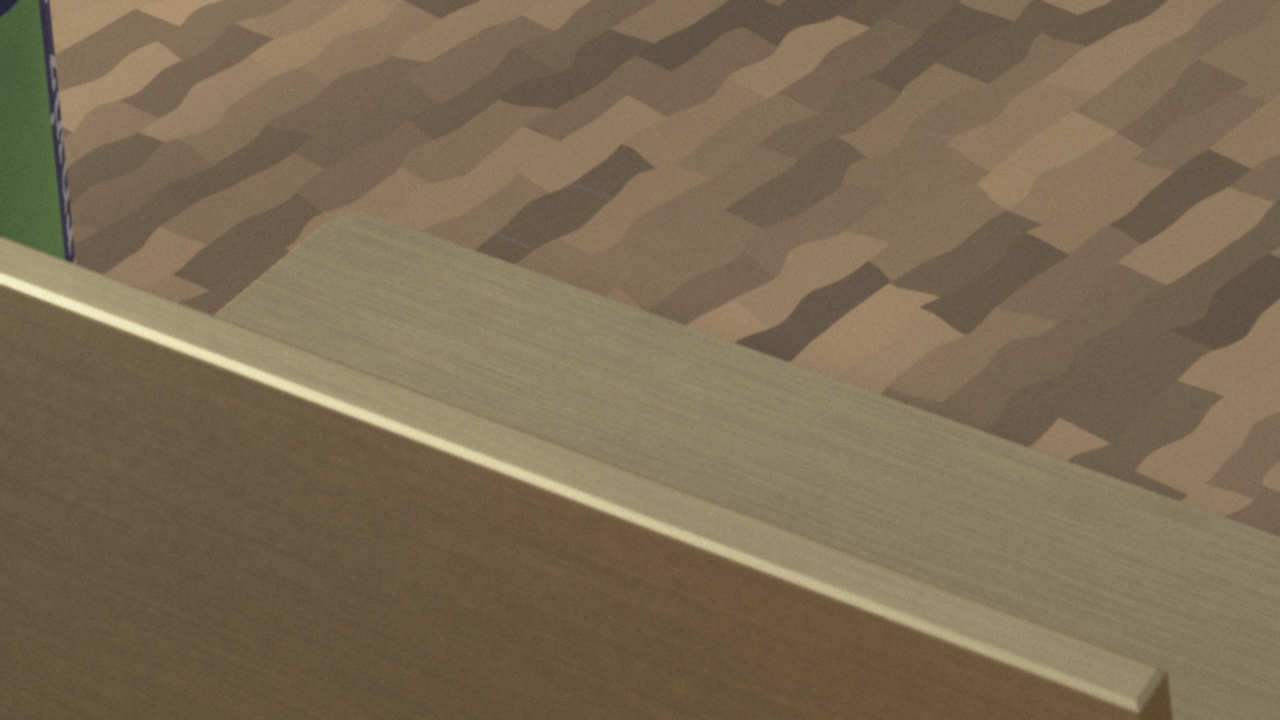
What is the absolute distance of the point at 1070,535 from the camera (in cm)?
106.0

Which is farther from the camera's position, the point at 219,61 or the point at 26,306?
the point at 219,61

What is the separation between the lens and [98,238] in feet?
3.855

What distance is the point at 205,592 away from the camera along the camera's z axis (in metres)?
0.820

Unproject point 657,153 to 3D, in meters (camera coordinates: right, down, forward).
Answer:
(0.004, -0.047, 1.198)

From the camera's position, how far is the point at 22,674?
0.876 meters

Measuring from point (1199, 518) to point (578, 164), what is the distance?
0.651 ft

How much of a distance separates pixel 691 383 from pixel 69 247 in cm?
13.3

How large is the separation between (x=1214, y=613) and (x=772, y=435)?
0.106 metres

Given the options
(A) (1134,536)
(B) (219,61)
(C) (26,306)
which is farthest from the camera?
(B) (219,61)

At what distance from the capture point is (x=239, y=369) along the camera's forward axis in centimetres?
76.6

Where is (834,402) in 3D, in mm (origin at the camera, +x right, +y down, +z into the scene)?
(41, 9, 1099)

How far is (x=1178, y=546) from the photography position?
1057mm

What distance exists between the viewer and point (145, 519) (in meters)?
0.814

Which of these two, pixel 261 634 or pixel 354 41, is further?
pixel 354 41

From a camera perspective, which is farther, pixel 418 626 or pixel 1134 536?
pixel 1134 536

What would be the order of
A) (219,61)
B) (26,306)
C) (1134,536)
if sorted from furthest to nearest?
(219,61) → (1134,536) → (26,306)

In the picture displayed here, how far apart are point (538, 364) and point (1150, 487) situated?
132 millimetres

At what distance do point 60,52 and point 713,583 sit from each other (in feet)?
1.755

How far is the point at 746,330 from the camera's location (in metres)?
1.141

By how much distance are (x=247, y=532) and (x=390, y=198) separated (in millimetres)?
392

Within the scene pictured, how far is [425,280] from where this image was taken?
1.138 meters

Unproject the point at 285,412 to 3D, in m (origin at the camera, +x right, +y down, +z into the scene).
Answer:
(-0.052, 0.008, 0.766)
